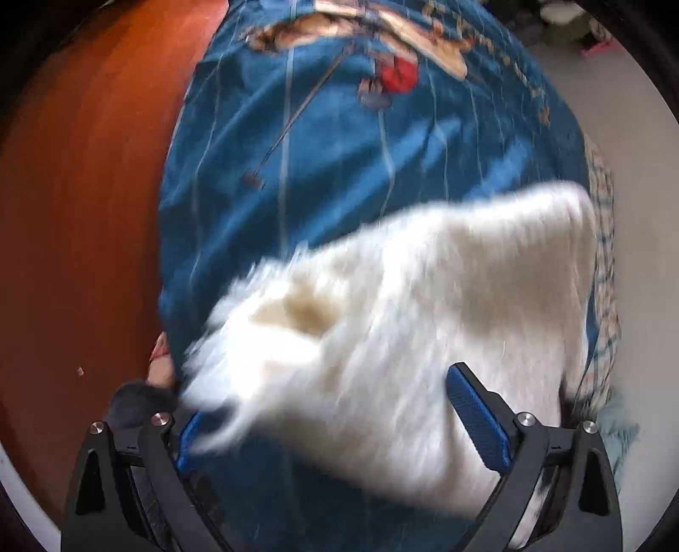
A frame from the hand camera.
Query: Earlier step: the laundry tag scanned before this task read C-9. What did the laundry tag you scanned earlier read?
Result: The laundry tag read C-9.
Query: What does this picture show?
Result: It shows a gripper with blue-padded fingers at a fluffy white cloth lying on a blue printed sheet.
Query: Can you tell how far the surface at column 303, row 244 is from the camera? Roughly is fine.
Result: 152 millimeters
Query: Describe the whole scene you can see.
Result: A fluffy white cloth is bunched up in front of the gripper, over a blue sheet printed with thin pale lines and a figure-like design. A smooth reddish-brown surface is on the left, and a strip of checked fabric and a pale floor are on the right. The gripper's two black fingers with blue pads reach in from the bottom.
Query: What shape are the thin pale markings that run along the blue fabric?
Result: Long, narrow lines
